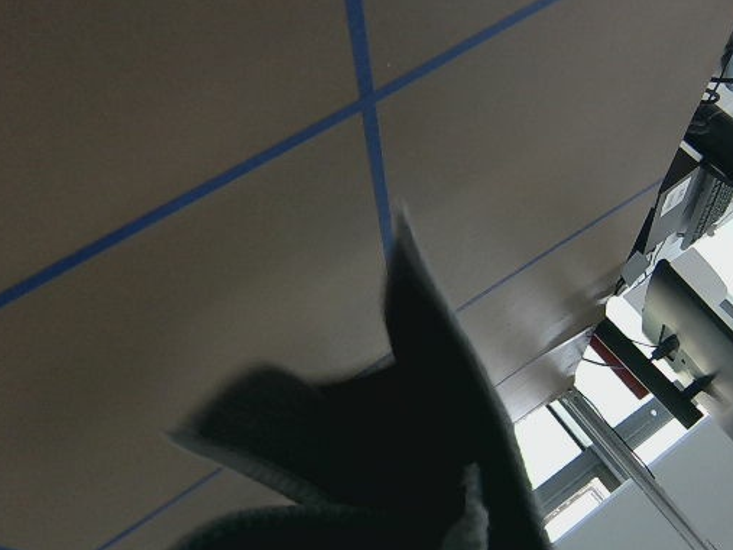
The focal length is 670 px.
The spot at (242, 188) lies at roughly 41.0 centimeters from the camera.
The range from the camera to the spot at (519, 306) is 88.8 centimeters.
Measured point to point, the spot at (710, 335) and the spot at (242, 188) are 85.0 centimeters apart.
